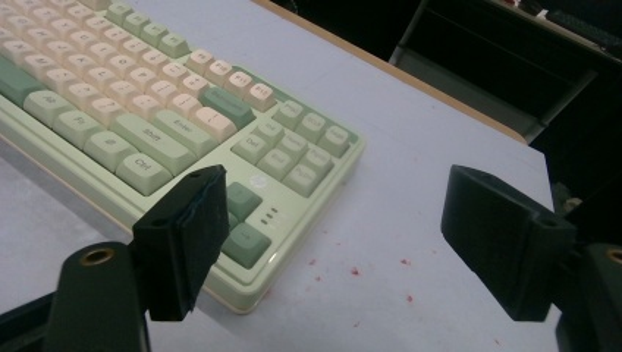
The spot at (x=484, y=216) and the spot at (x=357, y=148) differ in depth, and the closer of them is the spot at (x=484, y=216).
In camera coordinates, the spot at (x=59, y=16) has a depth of 23.3 cm.
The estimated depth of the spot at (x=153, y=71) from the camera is 22.5 cm.
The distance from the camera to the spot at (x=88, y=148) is 16.8 cm.
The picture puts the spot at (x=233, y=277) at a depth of 14.8 cm.
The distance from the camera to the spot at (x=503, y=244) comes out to 7.6 cm.
